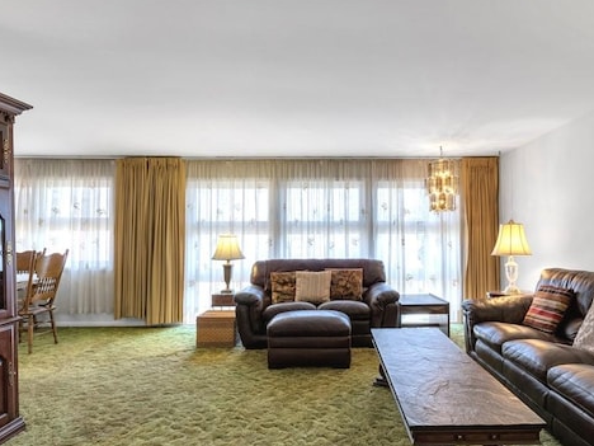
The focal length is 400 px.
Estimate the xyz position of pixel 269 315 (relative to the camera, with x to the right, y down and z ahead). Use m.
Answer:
(-0.27, 0.98, 4.27)

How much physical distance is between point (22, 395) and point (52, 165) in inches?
137

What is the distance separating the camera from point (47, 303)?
198 inches

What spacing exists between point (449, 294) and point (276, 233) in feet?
8.34

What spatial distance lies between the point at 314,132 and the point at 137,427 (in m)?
3.07

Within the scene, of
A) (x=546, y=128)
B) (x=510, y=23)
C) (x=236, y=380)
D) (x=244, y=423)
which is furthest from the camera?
(x=546, y=128)

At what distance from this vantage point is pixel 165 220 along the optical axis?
5.58 meters

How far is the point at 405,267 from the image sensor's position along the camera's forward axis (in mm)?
5394

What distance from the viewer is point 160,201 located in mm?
5592

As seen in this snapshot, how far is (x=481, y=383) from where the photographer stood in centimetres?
198

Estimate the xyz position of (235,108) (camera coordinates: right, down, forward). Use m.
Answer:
(-0.51, -0.98, 3.57)

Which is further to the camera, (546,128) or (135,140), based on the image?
(135,140)

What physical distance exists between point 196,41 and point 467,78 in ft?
5.98

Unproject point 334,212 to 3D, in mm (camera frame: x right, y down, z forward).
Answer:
(529, -135, 5503)

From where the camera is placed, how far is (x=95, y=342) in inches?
192

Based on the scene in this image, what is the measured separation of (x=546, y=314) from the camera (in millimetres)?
3114

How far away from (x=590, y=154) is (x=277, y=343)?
3334 mm

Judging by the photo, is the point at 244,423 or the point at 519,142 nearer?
the point at 244,423

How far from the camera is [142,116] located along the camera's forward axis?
388 cm

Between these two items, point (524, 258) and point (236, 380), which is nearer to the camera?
point (236, 380)

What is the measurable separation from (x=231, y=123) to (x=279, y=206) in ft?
5.65

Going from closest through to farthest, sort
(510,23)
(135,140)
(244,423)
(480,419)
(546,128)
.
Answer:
(480,419) → (510,23) → (244,423) → (546,128) → (135,140)

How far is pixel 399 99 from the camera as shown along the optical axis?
10.7 ft
